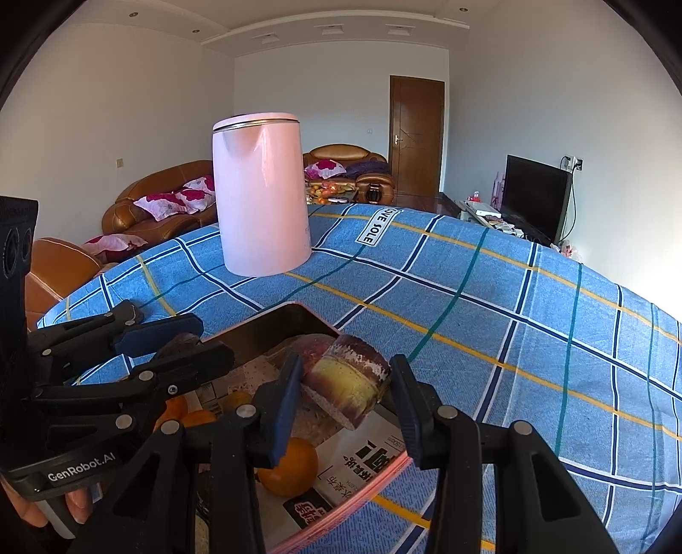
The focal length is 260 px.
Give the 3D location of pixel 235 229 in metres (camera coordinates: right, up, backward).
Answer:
(-0.143, 0.085, -0.318)

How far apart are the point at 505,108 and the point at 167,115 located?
3734 millimetres

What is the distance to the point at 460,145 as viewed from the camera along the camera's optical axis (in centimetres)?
293.9

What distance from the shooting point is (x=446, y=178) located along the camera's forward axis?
377.3cm

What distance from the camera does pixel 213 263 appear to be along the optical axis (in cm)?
37.9

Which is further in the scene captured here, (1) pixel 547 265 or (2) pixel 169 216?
(2) pixel 169 216

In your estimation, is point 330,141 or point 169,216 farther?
point 330,141

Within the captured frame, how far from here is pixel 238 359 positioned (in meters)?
0.204

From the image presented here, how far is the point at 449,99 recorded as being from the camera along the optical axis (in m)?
3.071

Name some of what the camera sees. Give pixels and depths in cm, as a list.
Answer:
- television (535,192): 124.7 cm

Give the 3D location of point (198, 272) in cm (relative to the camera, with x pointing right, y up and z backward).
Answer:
(-22.3, 3.2, -35.6)

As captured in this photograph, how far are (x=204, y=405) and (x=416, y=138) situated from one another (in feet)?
14.534

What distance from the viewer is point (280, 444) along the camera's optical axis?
72mm

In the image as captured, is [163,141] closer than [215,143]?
No

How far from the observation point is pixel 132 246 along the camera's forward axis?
1.083 metres

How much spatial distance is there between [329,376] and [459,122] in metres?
3.989

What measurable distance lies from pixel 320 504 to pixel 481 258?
322 millimetres

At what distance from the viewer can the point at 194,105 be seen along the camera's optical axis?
2.470 metres
